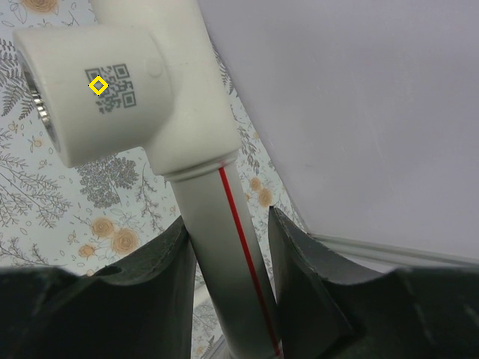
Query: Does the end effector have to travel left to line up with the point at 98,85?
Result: yes
